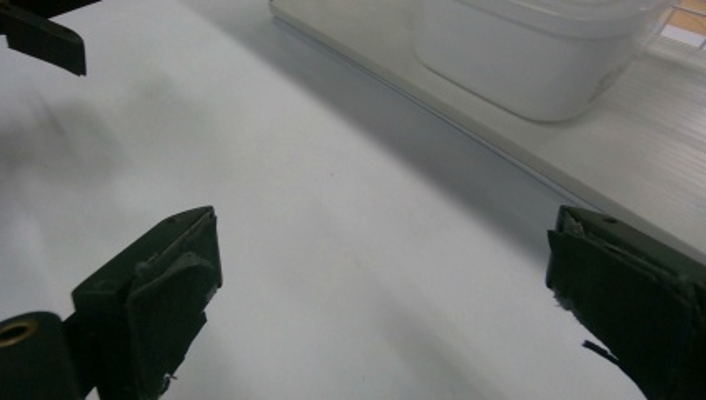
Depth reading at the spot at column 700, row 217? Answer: Approx. 16.2 cm
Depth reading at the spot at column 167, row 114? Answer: Approx. 25.9 cm
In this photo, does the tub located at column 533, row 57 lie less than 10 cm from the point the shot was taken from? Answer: No
